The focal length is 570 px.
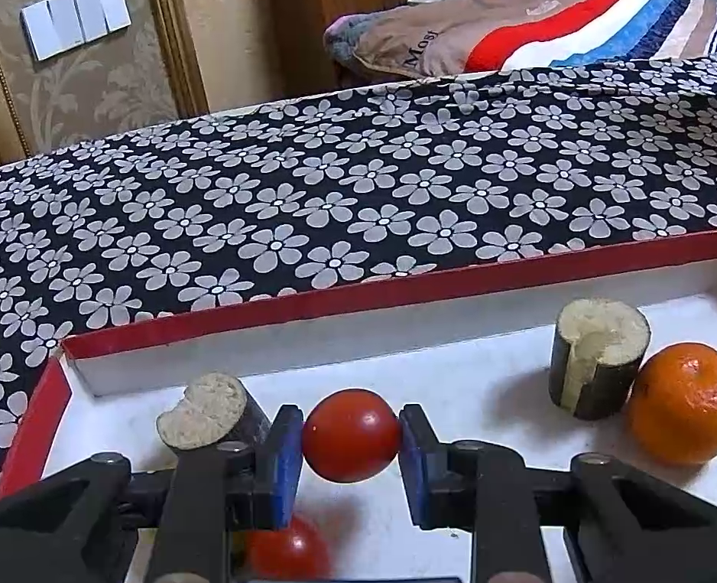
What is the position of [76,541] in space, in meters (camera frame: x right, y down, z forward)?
(-0.038, 0.034, 0.066)

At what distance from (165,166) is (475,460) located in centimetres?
38.4

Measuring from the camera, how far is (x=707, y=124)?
1.305 ft

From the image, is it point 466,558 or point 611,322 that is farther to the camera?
point 611,322

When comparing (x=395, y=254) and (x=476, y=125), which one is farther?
(x=476, y=125)

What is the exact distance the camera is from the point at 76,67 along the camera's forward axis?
775mm

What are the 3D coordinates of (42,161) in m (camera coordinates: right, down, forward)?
(-0.310, -0.127, 0.491)

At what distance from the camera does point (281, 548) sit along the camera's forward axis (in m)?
0.154

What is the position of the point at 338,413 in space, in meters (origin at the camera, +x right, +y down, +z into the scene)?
(-0.005, 0.031, 0.146)

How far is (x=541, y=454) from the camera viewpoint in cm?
19.2

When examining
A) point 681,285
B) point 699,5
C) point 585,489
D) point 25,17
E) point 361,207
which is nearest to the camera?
point 585,489

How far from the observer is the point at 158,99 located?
0.915 metres

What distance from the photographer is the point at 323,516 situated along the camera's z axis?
7.22 inches

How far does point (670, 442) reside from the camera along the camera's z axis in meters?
0.167

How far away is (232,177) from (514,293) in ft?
0.772

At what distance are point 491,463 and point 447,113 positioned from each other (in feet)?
1.234

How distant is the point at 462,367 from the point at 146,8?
0.878 metres

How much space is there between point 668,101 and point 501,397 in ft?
1.200

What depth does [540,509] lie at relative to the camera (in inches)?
3.71

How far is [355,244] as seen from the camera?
31.2cm

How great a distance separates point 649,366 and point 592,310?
0.029m

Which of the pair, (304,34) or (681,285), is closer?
(681,285)

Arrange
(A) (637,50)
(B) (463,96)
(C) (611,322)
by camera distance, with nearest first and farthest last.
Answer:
(C) (611,322), (B) (463,96), (A) (637,50)
